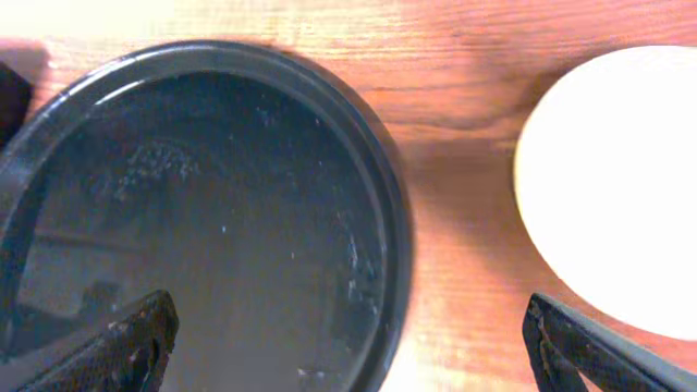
From the wrist camera view, how far is the white plate @ (620, 185) from the fingertips? No need to be exact. Say it as you would aloud.
twenty-five centimetres
Relative to my gripper, is the round black tray @ (217, 218) on the left or the right?
left
Determine the axial distance between the fingertips and the round black tray @ (217, 218). No need to be exact. Say it as you would aloud.
seventeen centimetres
